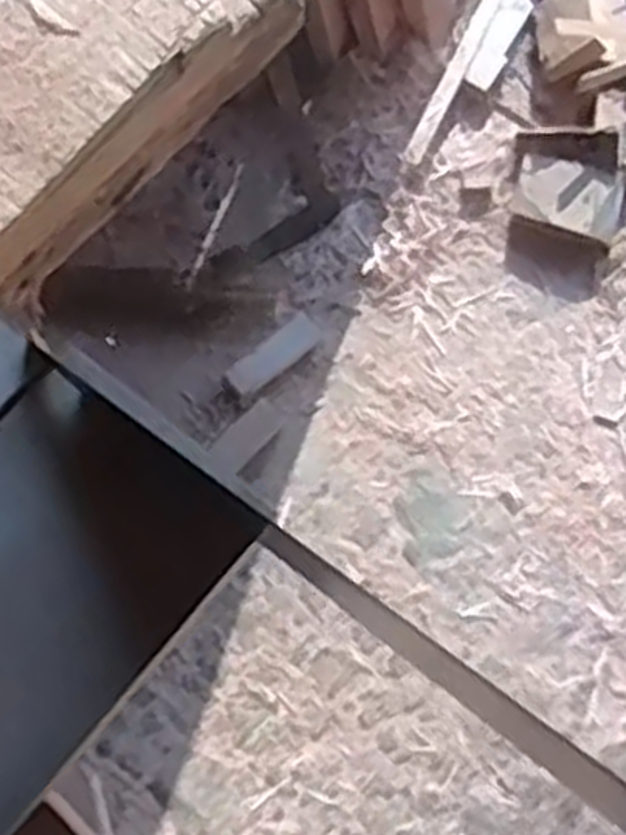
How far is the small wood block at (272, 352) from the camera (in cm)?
131.6
